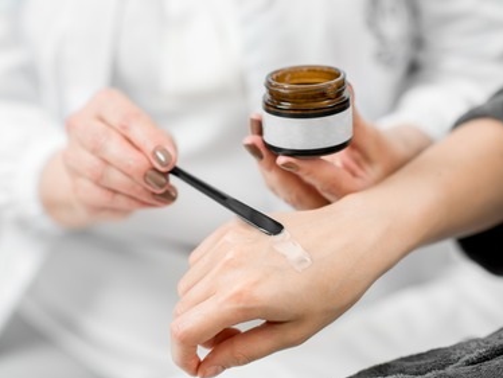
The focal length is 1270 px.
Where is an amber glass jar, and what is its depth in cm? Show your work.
Position in the image: (307, 110)
Edges: (299, 155), (315, 66)
Apparent size = √((315 − 299)² + (155 − 66)²) = 90 px
Physical size ≈ 5.7 cm
Distance = focal length × physical size / apparent size = 1270 × 5.7 / 90 = 80.4 cm
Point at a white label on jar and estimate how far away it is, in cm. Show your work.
Position in the image: (307, 131)
Edges: (264, 133), (351, 128)
Apparent size = √((351 − 264)² + (133 − 128)²) = 87 px
Physical size ≈ 5.5 cm
Distance = focal length × physical size / apparent size = 1270 × 5.5 / 87 = 80.3 cm
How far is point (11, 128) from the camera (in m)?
1.105
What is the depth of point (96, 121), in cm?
90.1
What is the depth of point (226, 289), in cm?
76.3
